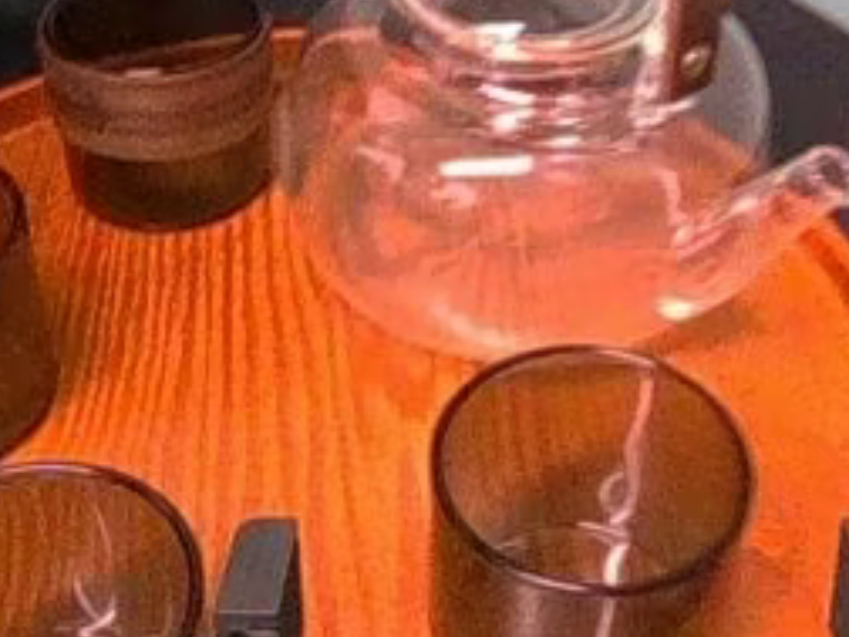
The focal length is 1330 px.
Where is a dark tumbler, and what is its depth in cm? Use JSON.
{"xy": [594, 480], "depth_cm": 31.1}
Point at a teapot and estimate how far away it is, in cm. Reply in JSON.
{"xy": [527, 109], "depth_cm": 34.2}
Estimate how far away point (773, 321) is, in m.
0.392
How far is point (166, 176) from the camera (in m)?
0.402
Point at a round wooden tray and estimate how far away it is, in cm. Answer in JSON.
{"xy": [220, 375], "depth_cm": 36.7}
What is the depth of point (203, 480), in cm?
33.5
